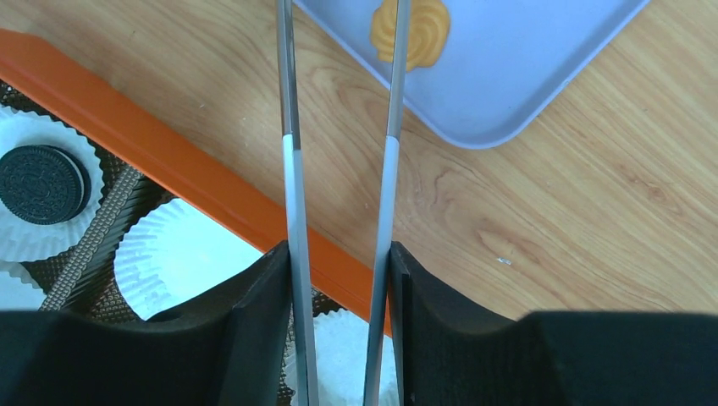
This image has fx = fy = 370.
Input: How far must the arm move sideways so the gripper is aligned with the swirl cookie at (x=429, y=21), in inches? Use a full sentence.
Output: With respect to the gripper tips, the lateral displacement of the swirl cookie at (x=429, y=21) is 2 inches right.
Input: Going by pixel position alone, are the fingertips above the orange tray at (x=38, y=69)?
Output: No.
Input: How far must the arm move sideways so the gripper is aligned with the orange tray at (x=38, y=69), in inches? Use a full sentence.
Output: With respect to the gripper tips, the lateral displacement of the orange tray at (x=38, y=69) is 6 inches left.
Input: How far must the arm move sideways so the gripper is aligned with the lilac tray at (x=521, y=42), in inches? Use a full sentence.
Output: With respect to the gripper tips, the lateral displacement of the lilac tray at (x=521, y=42) is 4 inches right.
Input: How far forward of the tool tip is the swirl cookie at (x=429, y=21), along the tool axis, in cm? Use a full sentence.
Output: Depth-wise, along the approach, the swirl cookie at (x=429, y=21) lies in front of the fingers by 11 centimeters.
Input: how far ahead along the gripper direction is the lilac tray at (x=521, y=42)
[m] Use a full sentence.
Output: Only counting the approach direction, the lilac tray at (x=521, y=42) is forward of the fingertip plane by 0.11 meters.
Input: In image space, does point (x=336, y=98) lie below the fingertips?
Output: No.
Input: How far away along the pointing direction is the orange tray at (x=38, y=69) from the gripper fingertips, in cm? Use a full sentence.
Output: Along the gripper's pointing direction, the orange tray at (x=38, y=69) lies ahead of the fingertips by 7 centimeters.
